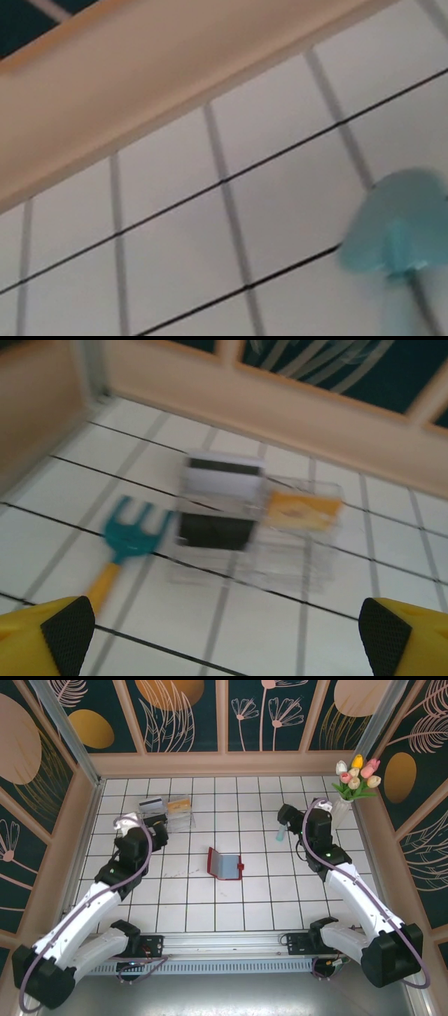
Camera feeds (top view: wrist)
Q1. Does the gap between the lens and the spot at pixel 70,255 exceed 120 cm? Write 1 for yes and 0 for no.
A1. 0

Q2. From this vantage point, how far off is the teal toy shovel @ 405,320?
A2. 30.4 cm.

Q3. How far is the spot at pixel 295,209 from where the picture was taken?
A3. 41.4 cm.

Q4. From the camera's point of view, which is nearer: the spot at pixel 424,258 or the spot at pixel 214,83?
A4. The spot at pixel 424,258.

Q5. From the camera's point of view, is the spot at pixel 289,21 more than 30 cm away? Write 1 for yes and 0 for no.
A5. 1

Q6. depth from camera for the spot at pixel 125,69
A6. 54.1 cm.

Q7. Say whether the spot at pixel 17,206 is located less than 90 cm from the camera that shot this. Write 1 for yes and 0 for no.
A7. 1

